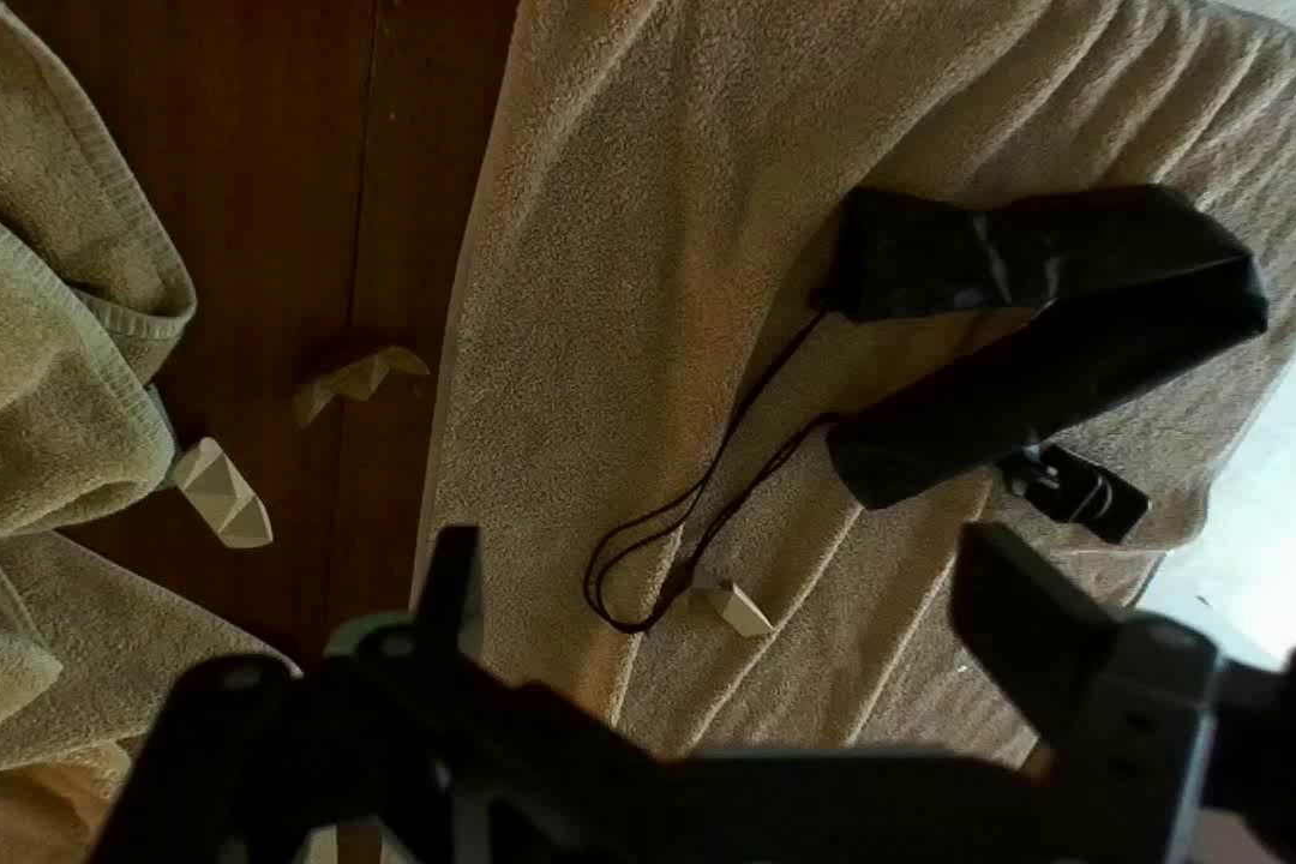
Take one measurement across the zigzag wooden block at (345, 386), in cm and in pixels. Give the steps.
Actual size ≈ 7.2 cm
Opposite edges: (292, 408), (418, 356)
Size in the image = √((418 − 292)² + (408 − 356)²) = 136 px
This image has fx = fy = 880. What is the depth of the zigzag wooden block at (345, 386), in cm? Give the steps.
Distance from the camera = focal length × actual size ÷ size in the image = 880 × 7.2 ÷ 136 = 46.6 cm
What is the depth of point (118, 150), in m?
0.40
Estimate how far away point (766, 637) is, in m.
0.67
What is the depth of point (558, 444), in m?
0.54
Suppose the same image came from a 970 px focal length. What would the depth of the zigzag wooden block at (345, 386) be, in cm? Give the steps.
Distance from the camera = focal length × actual size ÷ size in the image = 970 × 7.2 ÷ 136 = 51.4 cm
